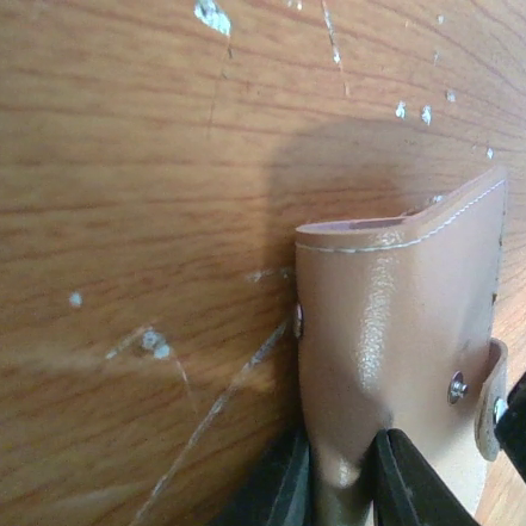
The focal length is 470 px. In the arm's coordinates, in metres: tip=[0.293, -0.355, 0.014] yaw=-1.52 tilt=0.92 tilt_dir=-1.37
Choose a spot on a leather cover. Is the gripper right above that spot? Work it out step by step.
Leather cover: at (398, 291)
Spot straight below the gripper: (339, 458)
Error right in the image ≈ 0.003 m
Error up in the image ≈ 0.037 m
Image right, in the arm's axes = (cos(yaw), sin(yaw)) = (cos(-1.52), sin(-1.52)) = (0.051, -0.999)
Image up, in the arm's axes = (-sin(yaw), cos(yaw)) = (0.999, 0.051)
Move = error right * image right + error up * image up = 0.003 * (0.051, -0.999) + 0.037 * (0.999, 0.051) = (0.037, -0.001) m
New position = tip + move = (0.293, -0.355) + (0.037, -0.001) = (0.330, -0.356) m
Length of the move = sqrt(0.037^2 + (-0.001)^2) = 0.037 m
Lined up (within 0.02 m)? 0.037 >= 0.02, so no
